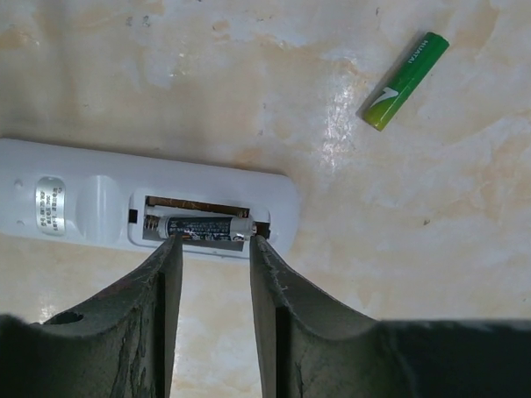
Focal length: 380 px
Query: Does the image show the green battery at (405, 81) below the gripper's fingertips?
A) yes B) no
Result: B)
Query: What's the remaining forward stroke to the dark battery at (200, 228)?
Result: 1.3cm.
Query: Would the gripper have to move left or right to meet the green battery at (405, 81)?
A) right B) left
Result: A)
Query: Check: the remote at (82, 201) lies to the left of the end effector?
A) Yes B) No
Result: A)
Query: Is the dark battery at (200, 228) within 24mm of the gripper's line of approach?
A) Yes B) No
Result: A)
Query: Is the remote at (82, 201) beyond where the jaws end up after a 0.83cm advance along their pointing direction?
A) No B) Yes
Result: B)
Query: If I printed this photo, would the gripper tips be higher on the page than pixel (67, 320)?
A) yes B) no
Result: A)
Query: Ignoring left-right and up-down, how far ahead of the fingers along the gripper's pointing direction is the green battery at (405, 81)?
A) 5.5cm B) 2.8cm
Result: A)
